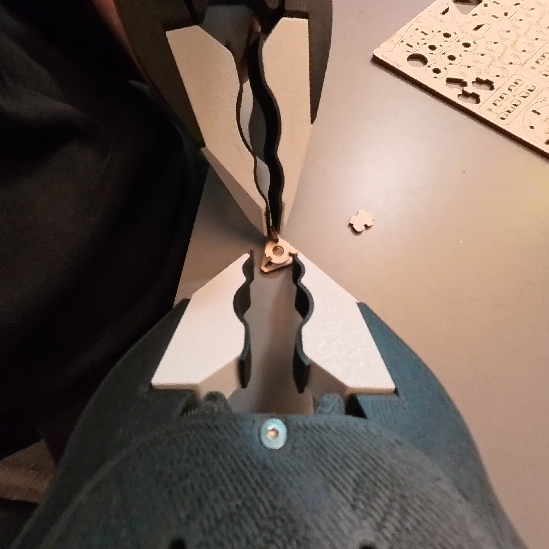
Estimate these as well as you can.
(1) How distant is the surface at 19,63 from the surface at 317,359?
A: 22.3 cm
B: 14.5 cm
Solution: A
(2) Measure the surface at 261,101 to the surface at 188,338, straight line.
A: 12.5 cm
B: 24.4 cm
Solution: A
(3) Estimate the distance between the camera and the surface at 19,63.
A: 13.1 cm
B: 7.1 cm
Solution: A
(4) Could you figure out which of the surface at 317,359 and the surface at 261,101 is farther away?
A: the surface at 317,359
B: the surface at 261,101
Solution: B
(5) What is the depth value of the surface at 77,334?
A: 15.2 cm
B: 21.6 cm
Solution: A
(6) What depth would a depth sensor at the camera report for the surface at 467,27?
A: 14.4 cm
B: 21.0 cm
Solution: B
